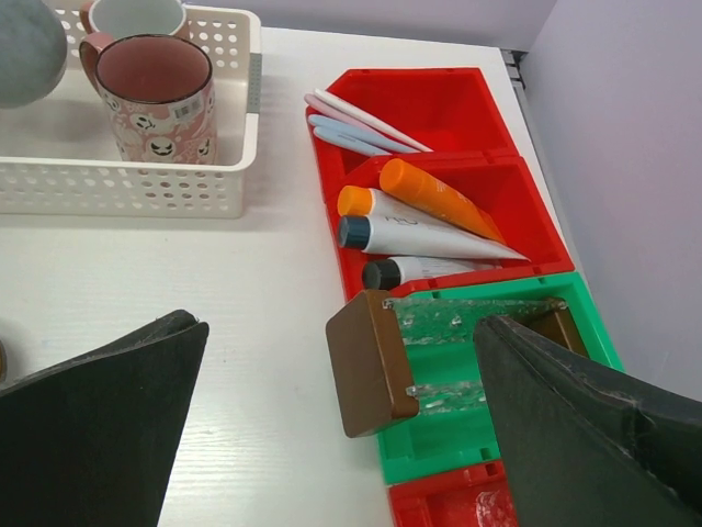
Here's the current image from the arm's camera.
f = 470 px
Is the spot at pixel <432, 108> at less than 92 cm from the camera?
yep

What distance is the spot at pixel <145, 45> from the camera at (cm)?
approximately 37.3 cm

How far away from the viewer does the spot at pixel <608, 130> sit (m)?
approximately 0.513 m

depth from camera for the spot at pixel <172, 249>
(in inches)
approximately 16.6 in

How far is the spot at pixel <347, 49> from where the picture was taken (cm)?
approximately 59.1 cm

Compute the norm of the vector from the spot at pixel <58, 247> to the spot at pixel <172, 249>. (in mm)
approximately 96 mm

